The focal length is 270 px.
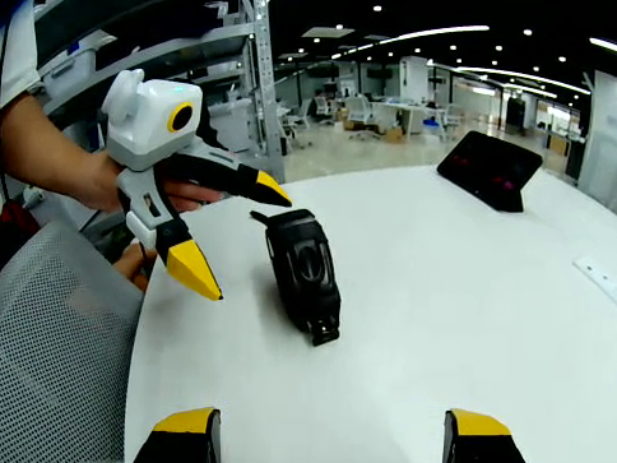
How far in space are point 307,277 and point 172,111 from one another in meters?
0.166

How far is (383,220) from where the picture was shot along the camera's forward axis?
1.267ft

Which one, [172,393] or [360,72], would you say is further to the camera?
[360,72]

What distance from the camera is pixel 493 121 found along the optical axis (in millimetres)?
4441

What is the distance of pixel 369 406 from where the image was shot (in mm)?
154

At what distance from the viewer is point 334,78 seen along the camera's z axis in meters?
5.170

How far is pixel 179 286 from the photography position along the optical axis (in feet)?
0.972

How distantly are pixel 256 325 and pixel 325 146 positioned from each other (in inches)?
154.81

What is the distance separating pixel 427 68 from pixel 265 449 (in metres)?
6.349

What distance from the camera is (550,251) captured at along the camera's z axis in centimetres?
29.2

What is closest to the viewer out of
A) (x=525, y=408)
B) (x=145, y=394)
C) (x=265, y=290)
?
(x=525, y=408)

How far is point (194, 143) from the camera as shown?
0.241 metres

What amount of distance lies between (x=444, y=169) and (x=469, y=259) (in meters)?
0.347

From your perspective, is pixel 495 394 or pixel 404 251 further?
pixel 404 251

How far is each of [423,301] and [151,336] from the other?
0.914 feet

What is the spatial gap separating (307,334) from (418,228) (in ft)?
0.754

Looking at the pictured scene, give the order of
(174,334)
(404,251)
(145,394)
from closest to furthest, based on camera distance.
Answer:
(145,394) < (174,334) < (404,251)

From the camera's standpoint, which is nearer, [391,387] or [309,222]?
[391,387]

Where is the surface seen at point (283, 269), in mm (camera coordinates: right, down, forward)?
(-20, 31, 216)

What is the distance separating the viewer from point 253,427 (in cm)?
14.6

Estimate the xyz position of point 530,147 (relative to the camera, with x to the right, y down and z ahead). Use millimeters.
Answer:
(4152, -1877, 3728)

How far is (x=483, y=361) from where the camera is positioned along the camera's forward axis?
0.168 m

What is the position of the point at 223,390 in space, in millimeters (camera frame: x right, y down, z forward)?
(-68, 119, 174)
